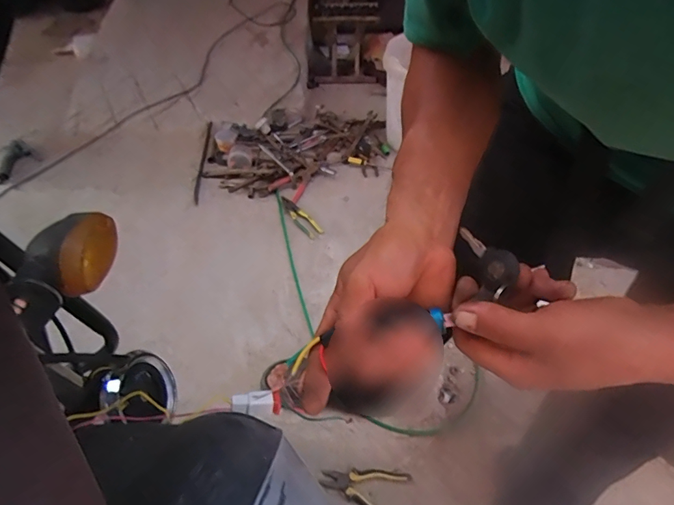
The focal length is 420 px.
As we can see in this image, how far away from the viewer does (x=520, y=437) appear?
3.287 ft

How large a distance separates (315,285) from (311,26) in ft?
6.089

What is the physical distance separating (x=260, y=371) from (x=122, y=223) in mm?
697

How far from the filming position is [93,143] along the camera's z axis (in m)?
1.873

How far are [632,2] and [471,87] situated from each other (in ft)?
0.594

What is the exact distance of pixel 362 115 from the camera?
187.3cm

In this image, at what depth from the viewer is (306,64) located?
87.51 inches

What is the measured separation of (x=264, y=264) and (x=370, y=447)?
0.599 m

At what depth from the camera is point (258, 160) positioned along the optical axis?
1597mm

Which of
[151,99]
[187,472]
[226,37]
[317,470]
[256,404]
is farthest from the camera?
[226,37]

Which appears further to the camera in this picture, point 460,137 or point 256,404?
point 460,137

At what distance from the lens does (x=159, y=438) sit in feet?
0.800

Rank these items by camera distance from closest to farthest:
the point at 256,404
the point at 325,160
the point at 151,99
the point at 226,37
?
the point at 256,404, the point at 325,160, the point at 151,99, the point at 226,37

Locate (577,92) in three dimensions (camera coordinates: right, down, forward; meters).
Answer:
(0.162, -0.109, 0.285)

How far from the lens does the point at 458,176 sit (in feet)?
1.170

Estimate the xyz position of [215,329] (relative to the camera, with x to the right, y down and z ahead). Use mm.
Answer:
(-331, 208, 1137)

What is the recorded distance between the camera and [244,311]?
1.175 m

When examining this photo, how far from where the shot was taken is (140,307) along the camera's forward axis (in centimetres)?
123.1

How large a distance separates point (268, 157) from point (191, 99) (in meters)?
0.711

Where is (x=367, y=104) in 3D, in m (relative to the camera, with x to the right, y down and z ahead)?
(0.141, -0.682, 1.924)

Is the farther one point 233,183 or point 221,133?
point 221,133

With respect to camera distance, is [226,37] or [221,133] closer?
[221,133]

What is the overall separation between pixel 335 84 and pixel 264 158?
0.741m
